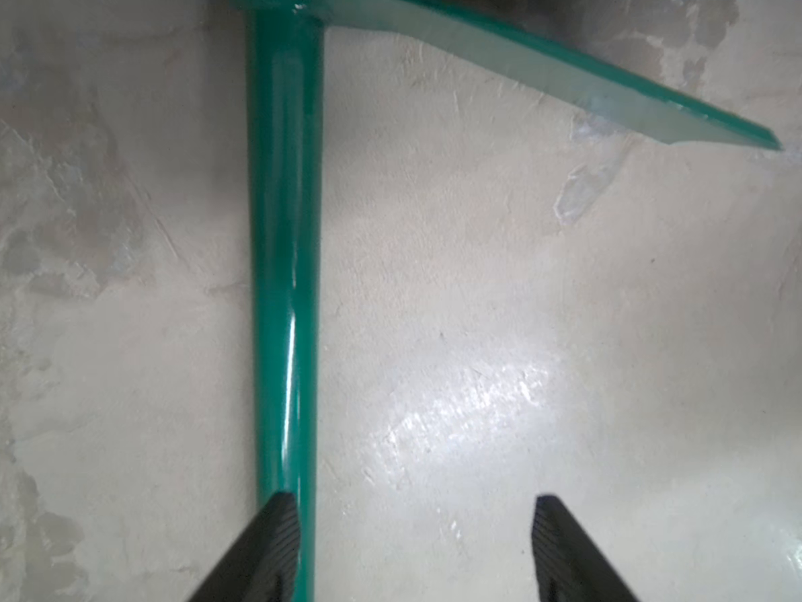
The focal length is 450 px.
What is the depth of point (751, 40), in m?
0.162
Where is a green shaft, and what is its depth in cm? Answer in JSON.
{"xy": [287, 62], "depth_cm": 13.0}
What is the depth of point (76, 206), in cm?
15.5
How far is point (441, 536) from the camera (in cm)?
19.9
